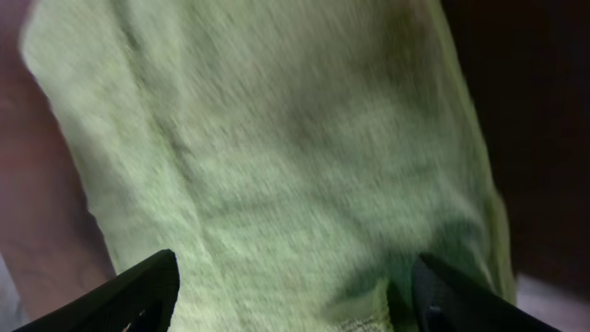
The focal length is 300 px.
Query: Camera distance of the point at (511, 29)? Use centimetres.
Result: 7.3
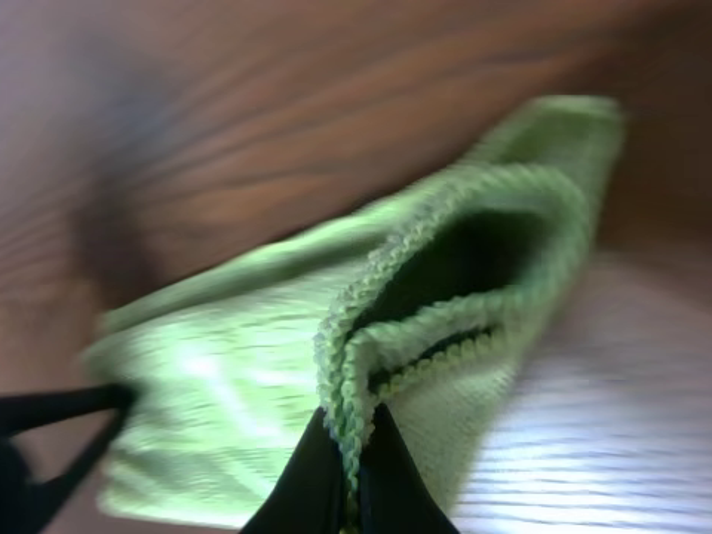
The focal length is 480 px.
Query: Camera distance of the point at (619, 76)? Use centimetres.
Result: 13.5
